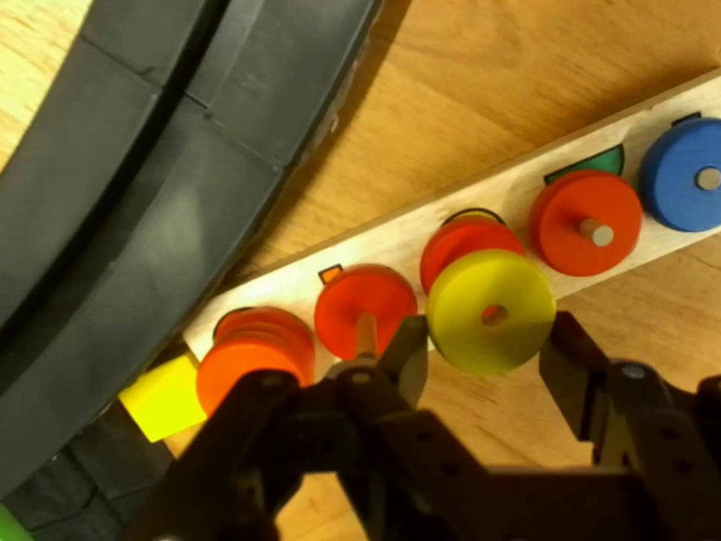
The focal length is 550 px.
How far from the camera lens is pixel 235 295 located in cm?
20.3

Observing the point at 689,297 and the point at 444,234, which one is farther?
the point at 689,297

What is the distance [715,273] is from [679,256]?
0.059 ft

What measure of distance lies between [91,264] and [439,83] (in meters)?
0.130

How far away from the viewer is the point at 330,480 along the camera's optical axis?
24.2cm

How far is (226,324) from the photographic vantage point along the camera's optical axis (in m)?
0.200

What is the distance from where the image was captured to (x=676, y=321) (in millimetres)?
222

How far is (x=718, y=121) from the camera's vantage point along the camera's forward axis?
17.3cm

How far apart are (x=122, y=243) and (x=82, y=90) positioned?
0.049m

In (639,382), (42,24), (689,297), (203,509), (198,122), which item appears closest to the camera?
(203,509)

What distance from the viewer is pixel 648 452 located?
9.0cm

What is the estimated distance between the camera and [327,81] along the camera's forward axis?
0.146 m

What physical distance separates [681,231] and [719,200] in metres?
0.015

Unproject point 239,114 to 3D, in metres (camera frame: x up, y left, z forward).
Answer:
(0.042, 0.032, 0.150)

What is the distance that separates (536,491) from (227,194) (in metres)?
0.110

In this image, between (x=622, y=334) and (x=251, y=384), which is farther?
(x=622, y=334)

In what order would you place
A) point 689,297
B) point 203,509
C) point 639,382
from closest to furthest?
point 203,509 → point 639,382 → point 689,297

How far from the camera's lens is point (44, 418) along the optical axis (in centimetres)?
17.8

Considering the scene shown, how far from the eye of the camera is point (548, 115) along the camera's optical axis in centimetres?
19.3

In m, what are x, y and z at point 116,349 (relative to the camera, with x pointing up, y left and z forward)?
(-0.024, 0.074, 0.170)

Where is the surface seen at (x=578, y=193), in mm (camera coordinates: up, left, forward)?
(24, -69, 173)

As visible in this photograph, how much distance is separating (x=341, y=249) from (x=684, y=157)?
11.8cm

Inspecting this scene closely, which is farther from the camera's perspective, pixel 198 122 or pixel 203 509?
pixel 198 122
